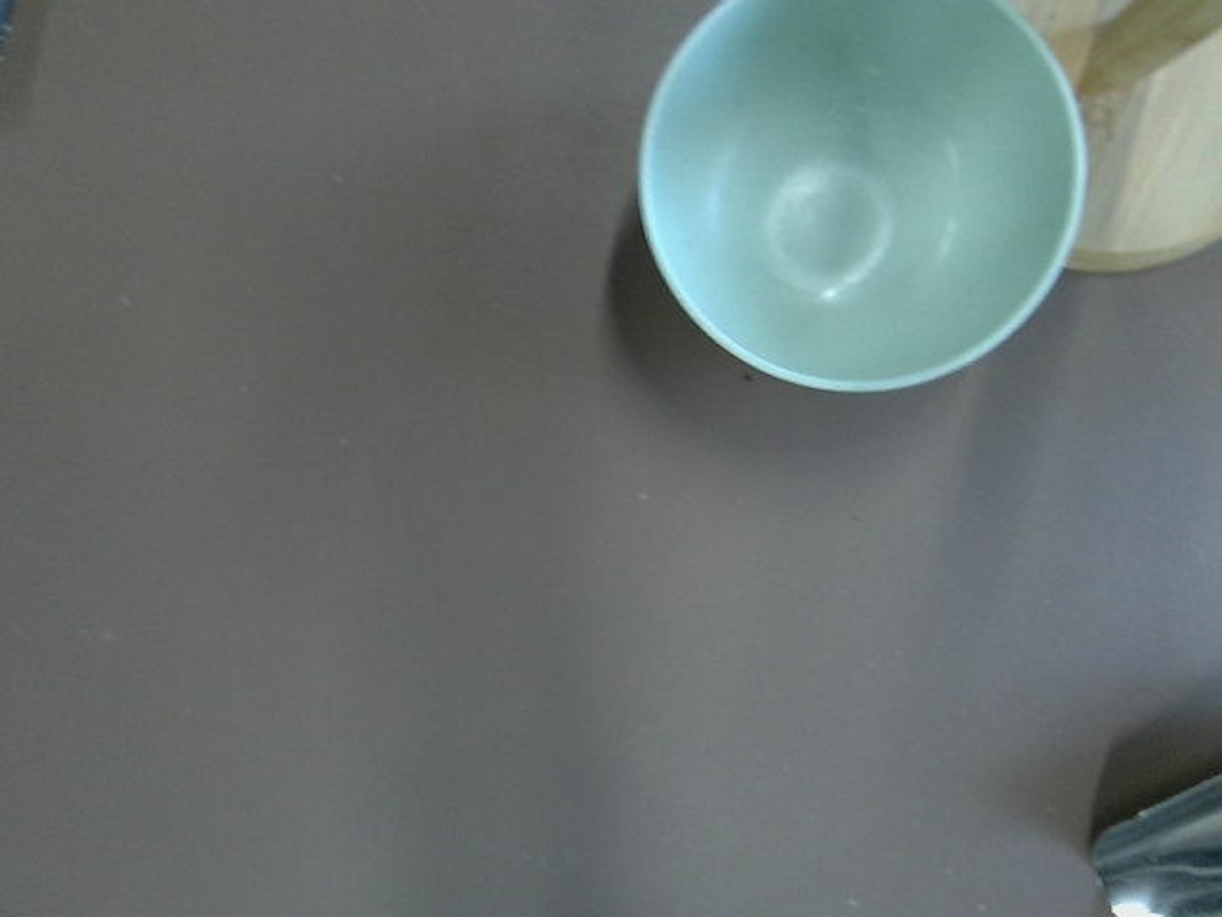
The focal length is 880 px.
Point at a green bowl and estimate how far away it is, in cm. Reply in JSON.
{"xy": [860, 190], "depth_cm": 31.5}
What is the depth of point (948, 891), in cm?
33.2
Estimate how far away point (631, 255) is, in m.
0.327
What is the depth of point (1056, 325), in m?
0.325
